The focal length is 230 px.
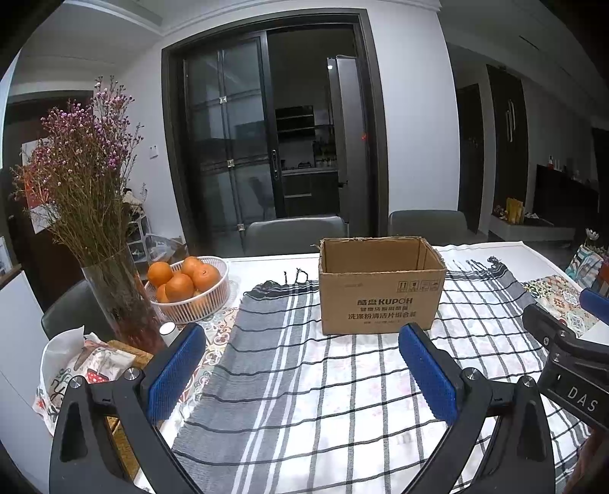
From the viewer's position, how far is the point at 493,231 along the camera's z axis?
2132 mm

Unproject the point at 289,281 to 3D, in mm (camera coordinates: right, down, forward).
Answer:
(-36, 65, 664)

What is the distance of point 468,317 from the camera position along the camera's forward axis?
42.2 cm

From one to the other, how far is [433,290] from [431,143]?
1.412 metres

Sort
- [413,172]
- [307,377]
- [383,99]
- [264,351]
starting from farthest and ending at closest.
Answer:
[413,172] → [383,99] → [264,351] → [307,377]

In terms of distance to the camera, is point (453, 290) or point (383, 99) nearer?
point (453, 290)

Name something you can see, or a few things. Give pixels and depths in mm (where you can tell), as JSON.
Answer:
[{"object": "open brown cardboard box", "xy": [382, 292], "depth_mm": 387}, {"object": "checked grey-and-white cloth", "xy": [304, 380], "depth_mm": 359}, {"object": "printed bag", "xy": [76, 372]}]

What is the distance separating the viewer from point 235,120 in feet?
4.622

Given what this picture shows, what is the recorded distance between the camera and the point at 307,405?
314mm

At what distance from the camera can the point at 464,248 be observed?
0.727 meters

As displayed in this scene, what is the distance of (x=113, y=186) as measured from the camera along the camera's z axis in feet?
0.963

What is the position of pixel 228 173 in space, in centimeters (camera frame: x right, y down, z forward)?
(-54.1, -63.2, 159.1)

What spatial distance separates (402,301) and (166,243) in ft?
5.723

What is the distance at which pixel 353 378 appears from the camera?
35.3 cm

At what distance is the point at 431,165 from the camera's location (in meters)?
1.360

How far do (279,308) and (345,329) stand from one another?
0.176m

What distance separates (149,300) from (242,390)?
27.6 centimetres

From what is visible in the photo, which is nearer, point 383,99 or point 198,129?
point 383,99
